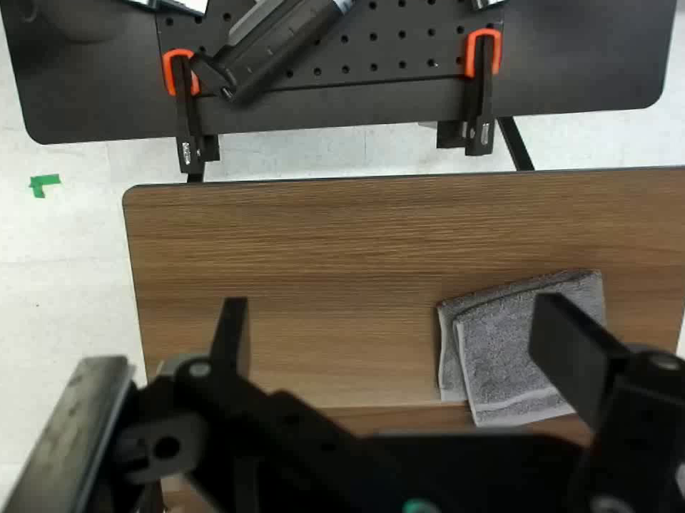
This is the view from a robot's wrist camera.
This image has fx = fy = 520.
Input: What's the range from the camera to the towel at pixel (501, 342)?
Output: Roughly 24.1 inches.
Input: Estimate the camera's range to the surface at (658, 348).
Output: Roughly 26.1 inches.
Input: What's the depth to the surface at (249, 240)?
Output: Roughly 22.2 inches.
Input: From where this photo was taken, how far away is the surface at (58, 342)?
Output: Roughly 50.2 inches.
